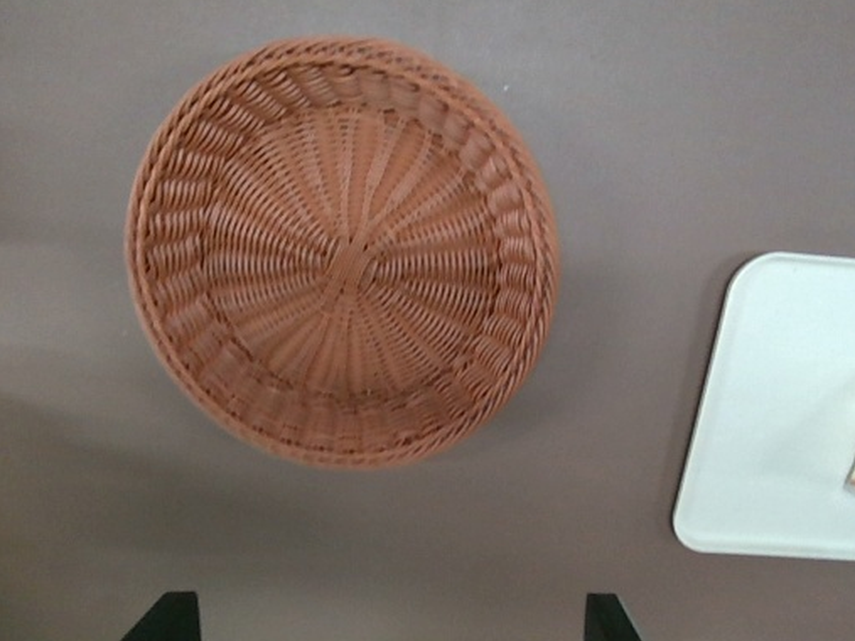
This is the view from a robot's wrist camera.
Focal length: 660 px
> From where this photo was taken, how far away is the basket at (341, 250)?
19 in
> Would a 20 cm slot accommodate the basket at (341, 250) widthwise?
no
